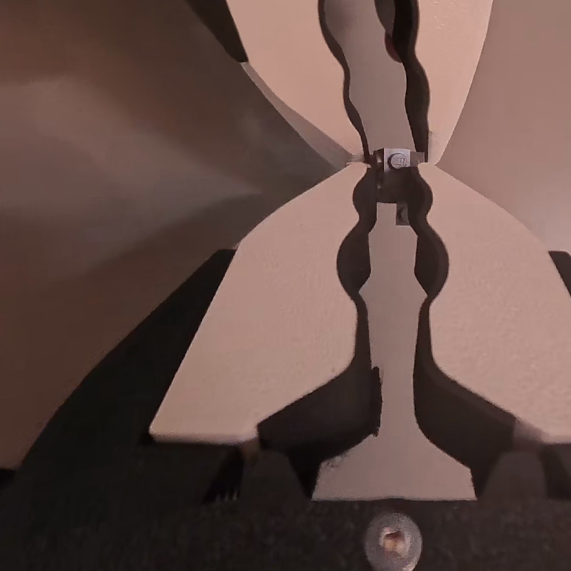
How much more distant than the spot at pixel (x=452, y=269) is the spot at pixel (x=295, y=70), in millimetres? Just the number.
38
please estimate depth for the spot at pixel (x=131, y=245)
[millimetres] Just the number.
223
Identify the one closer to the camera: the spot at pixel (x=262, y=350) or the spot at pixel (x=15, y=468).
spot at pixel (x=262, y=350)
From where the camera is, is the spot at pixel (x=200, y=122) the more distant one compared to the spot at pixel (x=421, y=186)? (yes/no)
yes
What's the length of the vector from the spot at pixel (x=295, y=70) to the spot at pixel (x=15, y=468), in millimetres? Just the number.
192
